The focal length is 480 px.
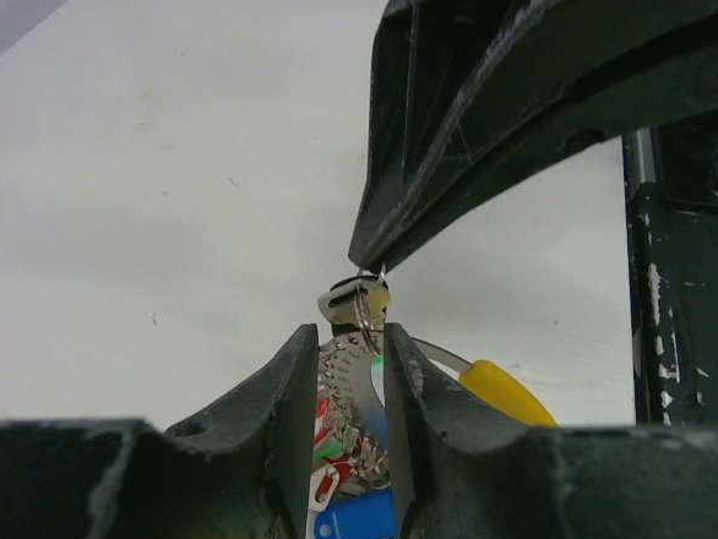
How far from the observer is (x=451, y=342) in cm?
29.8

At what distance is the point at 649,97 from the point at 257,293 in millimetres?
275

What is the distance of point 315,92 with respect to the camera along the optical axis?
1.533 ft

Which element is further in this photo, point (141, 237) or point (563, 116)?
point (141, 237)

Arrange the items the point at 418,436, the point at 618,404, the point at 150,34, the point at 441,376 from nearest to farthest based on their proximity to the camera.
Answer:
1. the point at 418,436
2. the point at 441,376
3. the point at 618,404
4. the point at 150,34

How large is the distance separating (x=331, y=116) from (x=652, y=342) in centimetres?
31.5

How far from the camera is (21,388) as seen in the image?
0.306 m

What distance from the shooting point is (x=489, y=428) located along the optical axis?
2.80 inches

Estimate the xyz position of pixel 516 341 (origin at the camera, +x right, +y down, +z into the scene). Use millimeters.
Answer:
(97, 44, 294)

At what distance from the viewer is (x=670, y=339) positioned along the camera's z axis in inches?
11.16

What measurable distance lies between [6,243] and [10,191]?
2.59 inches

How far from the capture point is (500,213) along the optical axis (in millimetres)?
355

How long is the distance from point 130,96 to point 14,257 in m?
0.213

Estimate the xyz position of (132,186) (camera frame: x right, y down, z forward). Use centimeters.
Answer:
(-19.6, -7.2, 41.1)

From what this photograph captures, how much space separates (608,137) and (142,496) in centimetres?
11.6

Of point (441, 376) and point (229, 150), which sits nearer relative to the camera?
point (441, 376)

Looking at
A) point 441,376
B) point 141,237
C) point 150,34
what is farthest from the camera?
point 150,34

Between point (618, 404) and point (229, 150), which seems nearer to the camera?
point (618, 404)

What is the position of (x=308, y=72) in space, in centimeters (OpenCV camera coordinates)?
(-5.2, -20.1, 48.7)

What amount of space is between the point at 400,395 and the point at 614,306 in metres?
0.258

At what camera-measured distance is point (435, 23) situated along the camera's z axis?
0.420 ft

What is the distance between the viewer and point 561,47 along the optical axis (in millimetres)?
88

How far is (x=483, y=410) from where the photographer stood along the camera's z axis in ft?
0.266
